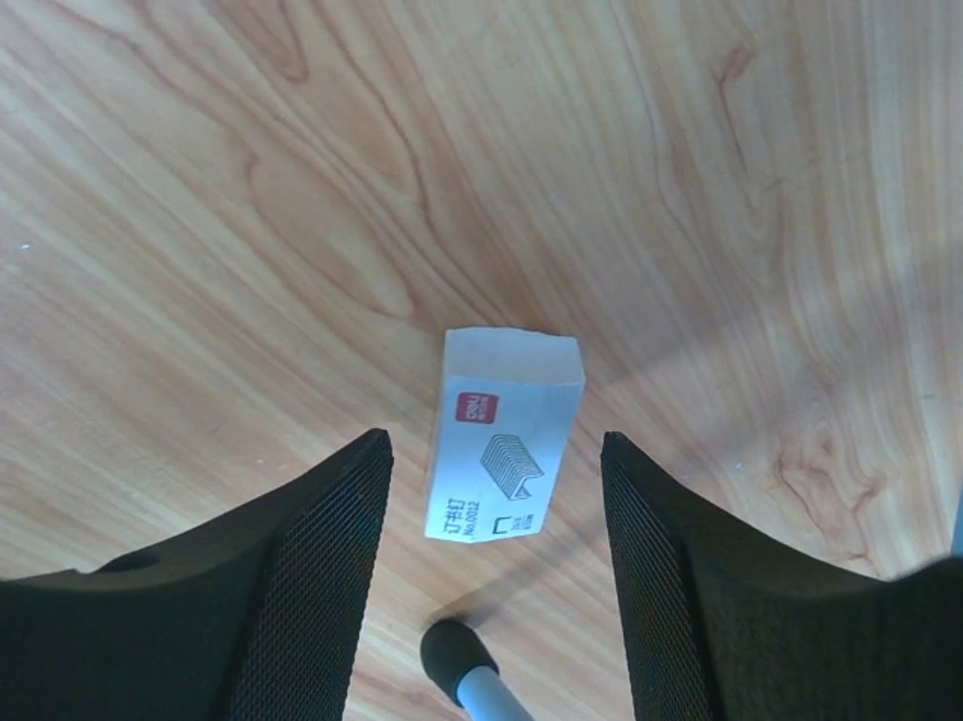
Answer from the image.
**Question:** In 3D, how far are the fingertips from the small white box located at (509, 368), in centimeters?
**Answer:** 2.0

